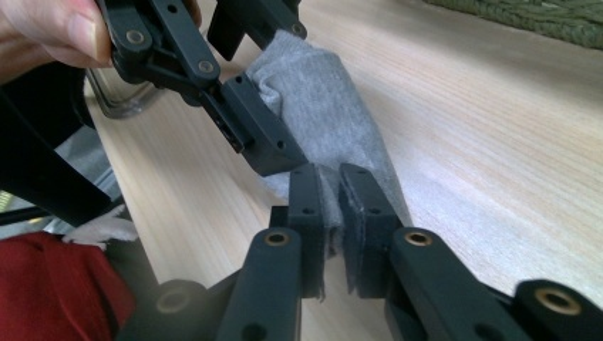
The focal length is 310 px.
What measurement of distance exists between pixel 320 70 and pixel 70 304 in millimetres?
222

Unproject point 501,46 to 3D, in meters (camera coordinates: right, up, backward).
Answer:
(0.089, 0.055, -0.136)

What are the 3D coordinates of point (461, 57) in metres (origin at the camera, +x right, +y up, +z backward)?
(0.074, 0.052, -0.142)

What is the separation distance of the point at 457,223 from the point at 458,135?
0.122ft

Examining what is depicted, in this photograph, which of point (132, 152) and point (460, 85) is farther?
point (132, 152)

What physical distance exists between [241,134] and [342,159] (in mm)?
38

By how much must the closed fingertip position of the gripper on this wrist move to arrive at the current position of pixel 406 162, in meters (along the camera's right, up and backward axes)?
(0.035, 0.009, -0.015)

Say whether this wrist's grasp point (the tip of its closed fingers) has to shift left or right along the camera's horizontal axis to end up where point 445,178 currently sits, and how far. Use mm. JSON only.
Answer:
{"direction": "right", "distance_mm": 47}

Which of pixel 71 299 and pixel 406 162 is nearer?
pixel 406 162

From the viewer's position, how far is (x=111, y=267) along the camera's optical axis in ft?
0.780

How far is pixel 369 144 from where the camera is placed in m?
0.093

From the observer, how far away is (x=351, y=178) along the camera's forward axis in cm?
8.4

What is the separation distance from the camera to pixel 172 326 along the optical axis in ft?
0.160

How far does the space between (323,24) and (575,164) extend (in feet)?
0.482

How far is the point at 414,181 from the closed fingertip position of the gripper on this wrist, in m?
0.038

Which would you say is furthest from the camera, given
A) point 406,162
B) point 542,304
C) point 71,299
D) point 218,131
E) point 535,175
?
point 71,299

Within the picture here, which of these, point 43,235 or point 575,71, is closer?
point 575,71

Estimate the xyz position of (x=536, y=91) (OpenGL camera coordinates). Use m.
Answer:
(0.093, 0.031, -0.121)

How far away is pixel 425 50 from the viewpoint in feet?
0.496

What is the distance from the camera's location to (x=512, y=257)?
0.099 metres

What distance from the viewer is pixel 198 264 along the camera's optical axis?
0.143 metres

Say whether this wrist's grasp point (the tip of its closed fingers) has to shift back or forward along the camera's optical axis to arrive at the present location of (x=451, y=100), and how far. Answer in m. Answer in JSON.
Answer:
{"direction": "forward", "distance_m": 0.021}

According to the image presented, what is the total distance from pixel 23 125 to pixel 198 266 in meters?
0.356

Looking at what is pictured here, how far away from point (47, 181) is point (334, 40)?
41.1 centimetres

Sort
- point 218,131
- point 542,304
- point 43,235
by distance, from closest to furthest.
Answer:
point 542,304 < point 218,131 < point 43,235

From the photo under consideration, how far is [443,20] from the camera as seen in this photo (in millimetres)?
156

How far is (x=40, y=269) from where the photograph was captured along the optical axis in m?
0.221
